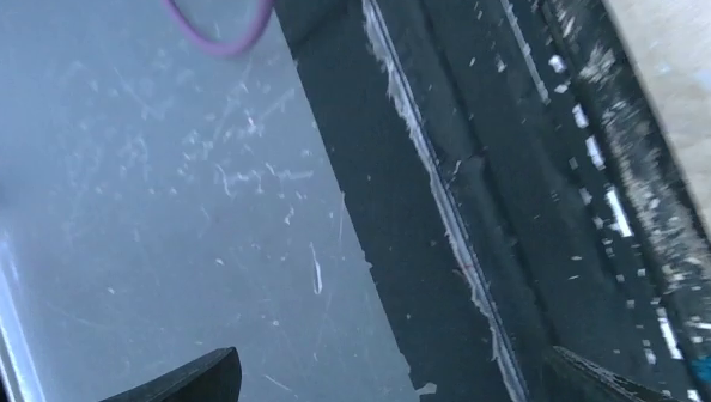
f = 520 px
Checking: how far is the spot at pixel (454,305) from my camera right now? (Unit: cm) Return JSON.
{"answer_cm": 21.5}
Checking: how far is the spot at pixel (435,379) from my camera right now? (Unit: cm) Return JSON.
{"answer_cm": 22.5}
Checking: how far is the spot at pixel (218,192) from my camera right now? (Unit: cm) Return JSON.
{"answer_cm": 30.0}
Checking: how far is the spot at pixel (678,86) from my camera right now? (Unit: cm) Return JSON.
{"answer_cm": 16.4}
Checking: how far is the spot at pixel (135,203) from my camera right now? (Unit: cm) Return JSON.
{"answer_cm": 35.2}
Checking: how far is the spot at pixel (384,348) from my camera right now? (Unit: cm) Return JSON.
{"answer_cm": 24.1}
